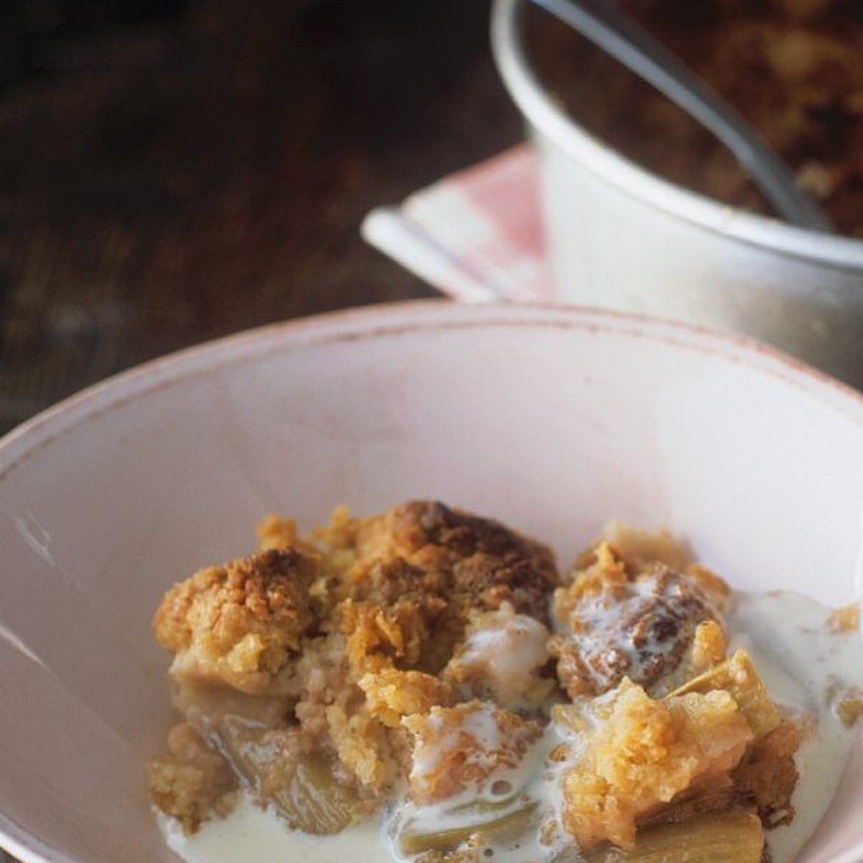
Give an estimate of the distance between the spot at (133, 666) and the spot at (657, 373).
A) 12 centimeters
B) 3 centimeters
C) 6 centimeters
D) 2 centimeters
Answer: A
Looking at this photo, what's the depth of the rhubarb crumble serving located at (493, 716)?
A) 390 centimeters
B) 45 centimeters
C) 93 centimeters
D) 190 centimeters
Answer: B
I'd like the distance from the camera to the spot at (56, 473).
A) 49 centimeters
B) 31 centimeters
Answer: A
